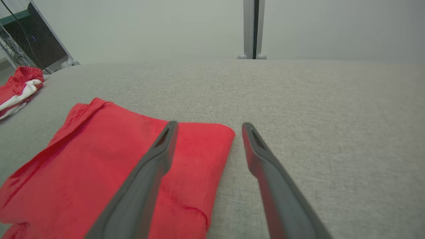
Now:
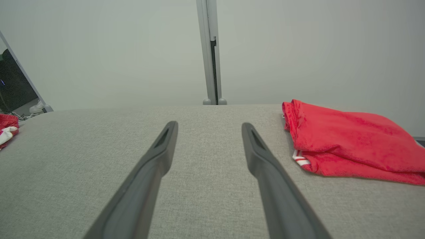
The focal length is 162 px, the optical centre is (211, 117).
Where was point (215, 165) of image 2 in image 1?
[273, 138]
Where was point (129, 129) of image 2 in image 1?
[157, 84]
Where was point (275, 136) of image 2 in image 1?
[357, 104]
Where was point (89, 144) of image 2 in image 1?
[113, 101]
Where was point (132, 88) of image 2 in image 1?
[157, 41]
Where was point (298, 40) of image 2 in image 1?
out of view
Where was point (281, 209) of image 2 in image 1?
on the gripper
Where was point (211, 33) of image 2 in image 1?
out of view
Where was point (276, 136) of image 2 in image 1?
[357, 104]
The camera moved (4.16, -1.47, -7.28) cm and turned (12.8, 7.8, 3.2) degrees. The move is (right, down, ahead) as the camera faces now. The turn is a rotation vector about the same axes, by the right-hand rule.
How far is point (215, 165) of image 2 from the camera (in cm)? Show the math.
Same point in image 1: (273, 138)
Lens distortion: small
With the camera's turn undone = (273, 138) rotated by (-12.8, -7.8, -3.2) degrees = (253, 172)
Parallax in x = 253 − 215 = 38 px
Pixels from centre = 253 − 211 = 42 px
Depth = (focal length × move right − pixels from centre × move ahead) / parallax = (162 × 4.16 − 42 × (-7.28)) / 38 = (673.92 − (-305.76)) / 38 = 979.68 / 38 = 25.8 cm
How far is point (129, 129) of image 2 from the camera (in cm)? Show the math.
Same point in image 1: (157, 84)
Lens distortion: small
With the camera's turn undone = (157, 84) rotated by (-12.8, -7.8, -3.2) degrees = (132, 124)
Parallax in y = 124 − 129 = -5 px, too small to triangulate
Estimated depth ≈ 36.9 cm
